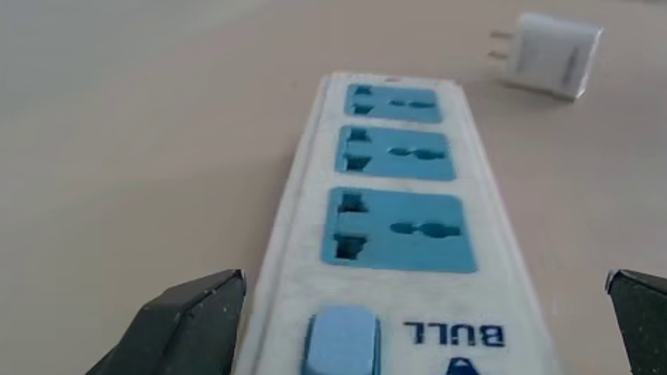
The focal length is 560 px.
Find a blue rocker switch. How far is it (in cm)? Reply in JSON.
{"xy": [339, 353], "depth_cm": 8.8}
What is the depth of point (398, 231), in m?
0.131
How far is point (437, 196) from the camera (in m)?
0.141
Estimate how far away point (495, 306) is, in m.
0.105
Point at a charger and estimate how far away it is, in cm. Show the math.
Location: (552, 54)
Edge pixels: (508, 42), (592, 66)
Size in pixels = √((592 − 508)² + (66 − 42)²) = 87 px
Real size ≈ 4.8 cm
Distance from the camera = focal length × real size / size in pixels = 560 × 4.8 / 87 = 30.9 cm
